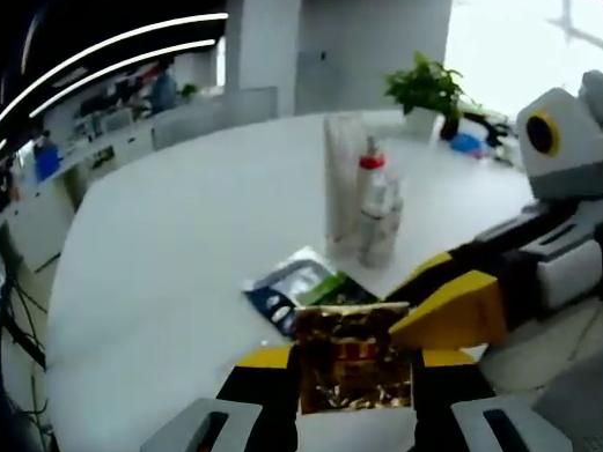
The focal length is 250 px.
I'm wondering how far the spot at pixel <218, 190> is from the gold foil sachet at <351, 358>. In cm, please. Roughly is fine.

49

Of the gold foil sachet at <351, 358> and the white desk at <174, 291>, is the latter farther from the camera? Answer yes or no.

Yes

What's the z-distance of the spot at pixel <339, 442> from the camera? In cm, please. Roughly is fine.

14

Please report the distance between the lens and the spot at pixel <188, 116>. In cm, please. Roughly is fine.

106

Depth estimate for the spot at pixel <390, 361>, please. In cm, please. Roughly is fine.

11

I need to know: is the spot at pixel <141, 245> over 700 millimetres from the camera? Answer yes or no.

No

